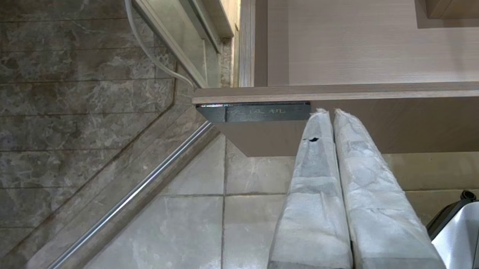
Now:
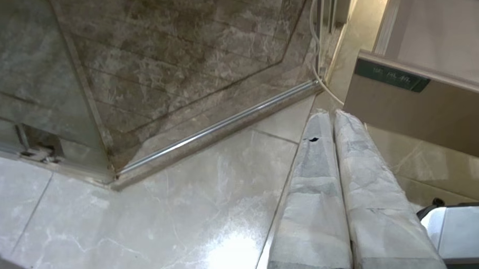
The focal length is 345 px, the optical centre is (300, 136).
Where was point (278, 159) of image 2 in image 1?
[205, 221]
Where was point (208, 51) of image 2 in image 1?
[81, 120]
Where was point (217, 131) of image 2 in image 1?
[118, 215]
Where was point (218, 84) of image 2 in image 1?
[104, 156]
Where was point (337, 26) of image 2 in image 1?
[224, 42]
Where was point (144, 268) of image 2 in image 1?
out of view
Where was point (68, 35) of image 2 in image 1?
out of view
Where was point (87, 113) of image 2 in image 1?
out of view
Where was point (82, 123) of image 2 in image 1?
out of view
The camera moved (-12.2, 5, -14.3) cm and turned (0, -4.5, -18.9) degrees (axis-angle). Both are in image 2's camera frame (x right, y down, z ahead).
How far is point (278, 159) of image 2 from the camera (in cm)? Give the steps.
Same point in image 1: (205, 221)
Lens distortion: small
With the camera's turn undone = (205, 221) rotated by (0, 4.5, 18.9) degrees = (211, 189)
Parallax in x = 211 − 278 = -67 px
Pixels from centre = 211 − 300 = -89 px
Depth = (focal length × move right − pixels from centre × move ahead) / parallax = (345 × (-12.2) − (-89) × (-14.3)) / (-67) = (-4209 − 1272.7) / (-67) = -5481.7 / (-67) = 81.8 cm
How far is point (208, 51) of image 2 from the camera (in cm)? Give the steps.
Same point in image 1: (81, 120)
Lens distortion: small
With the camera's turn undone = (81, 120) rotated by (0, 4.5, 18.9) degrees = (133, 58)
Parallax in x = 133 − 208 = -75 px
Pixels from centre = 133 − 300 = -167 px
Depth = (focal length × move right − pixels from centre × move ahead) / parallax = (345 × (-12.2) − (-167) × (-14.3)) / (-75) = (-4209 − 2388.1) / (-75) = -6597.1 / (-75) = 88.0 cm
